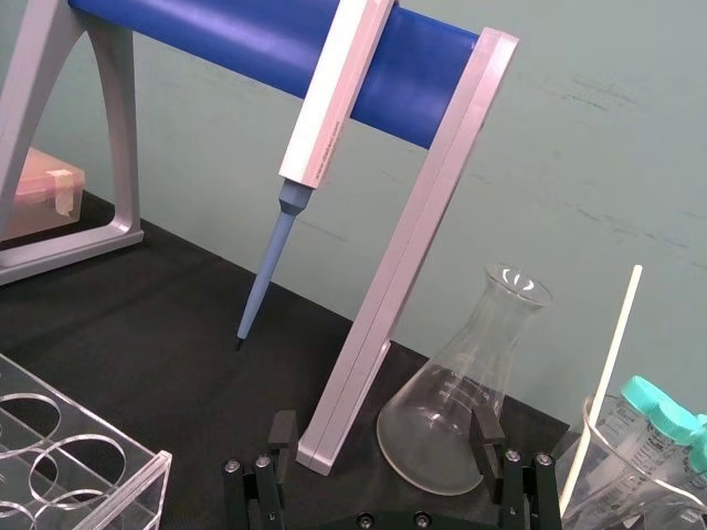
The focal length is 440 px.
the surface at (479, 87) depth - 0.236 m
lens-to-surface at (464, 83) distance - 0.237 m
the surface at (639, 337) or the surface at (365, 415) farther away - the surface at (639, 337)
the surface at (562, 36) observed depth - 0.530 m
farther from viewpoint the surface at (144, 336) vs the surface at (158, 24) - the surface at (144, 336)
spatial distance the surface at (479, 87) to the surface at (158, 24) - 0.203 m
